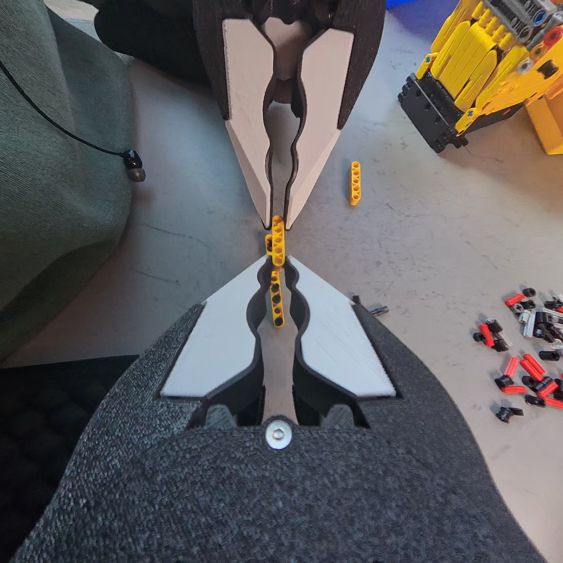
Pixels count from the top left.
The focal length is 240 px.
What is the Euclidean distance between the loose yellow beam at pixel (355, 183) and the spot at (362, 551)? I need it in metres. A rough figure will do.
About 0.21 m apart.
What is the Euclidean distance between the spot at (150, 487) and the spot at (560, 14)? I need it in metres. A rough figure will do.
About 0.29 m apart.
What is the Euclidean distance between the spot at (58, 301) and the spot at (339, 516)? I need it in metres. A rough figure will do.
About 0.21 m apart.
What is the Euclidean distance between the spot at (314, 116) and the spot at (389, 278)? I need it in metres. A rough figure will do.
About 0.13 m apart.
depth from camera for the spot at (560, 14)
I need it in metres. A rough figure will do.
The camera is 0.14 m from the spot at (560, 14).
